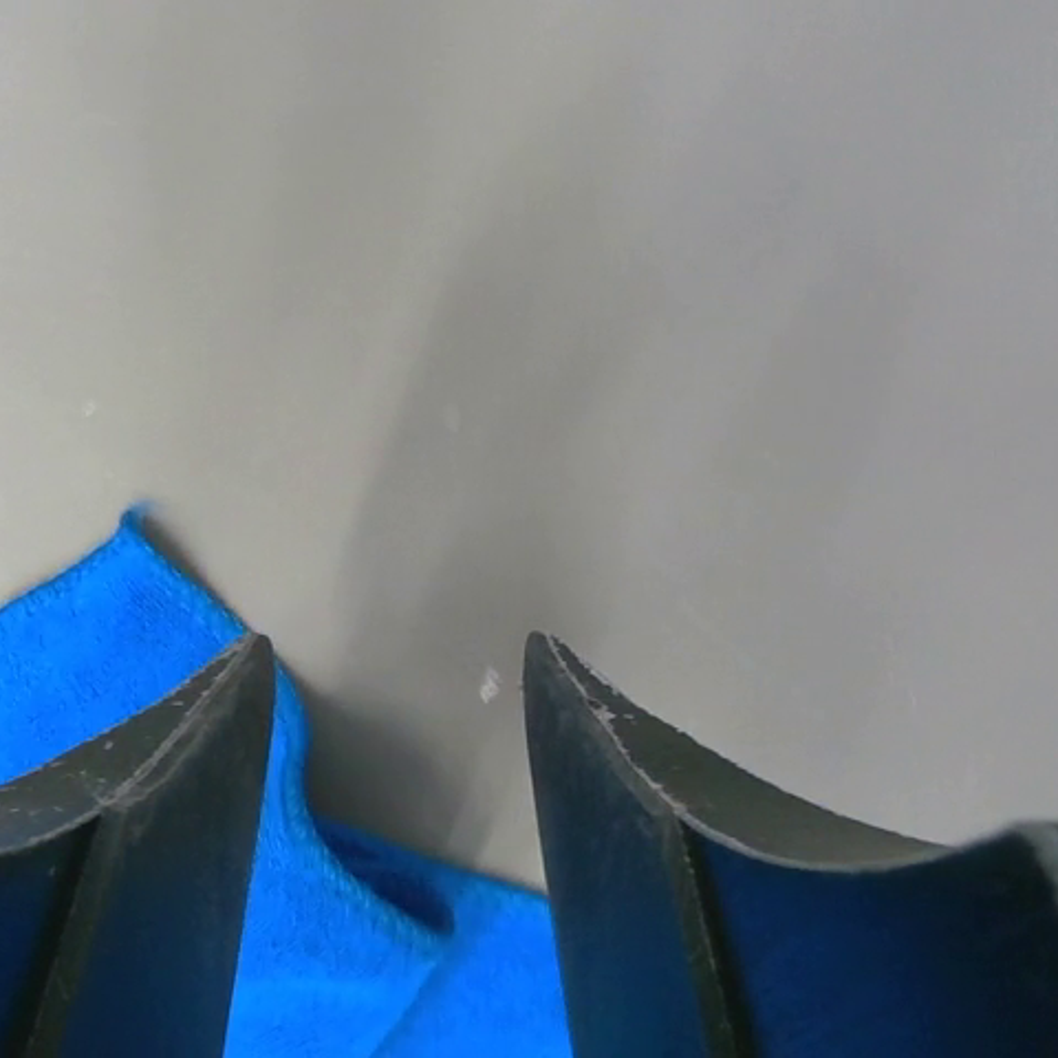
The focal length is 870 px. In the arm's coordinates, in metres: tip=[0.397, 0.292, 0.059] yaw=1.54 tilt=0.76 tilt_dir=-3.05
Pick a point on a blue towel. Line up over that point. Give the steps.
Blue towel: pixel (391, 953)
Going straight down, the gripper lands at: (418, 608)
Offset right in the image ≈ -0.005 m
Offset up in the image ≈ -0.076 m
Image right, in the arm's axes = (cos(yaw), sin(yaw)) = (cos(1.54), sin(1.54)) = (0.031, 1.000)
Image up, in the arm's axes = (-sin(yaw), cos(yaw)) = (-1.000, 0.031)
Move = offset right × image right + offset up × image up = -0.005 × (0.031, 1.000) + (-0.076) × (-1.000, 0.031) = (0.076, -0.007) m
Target = tip + move = (0.397, 0.292) + (0.076, -0.007) = (0.473, 0.285) m
Length of the move = √(0.076² + (-0.007)²) = 0.076 m
Lined up to begin with (within 0.02 m)? 0.076 ≥ 0.02, so no
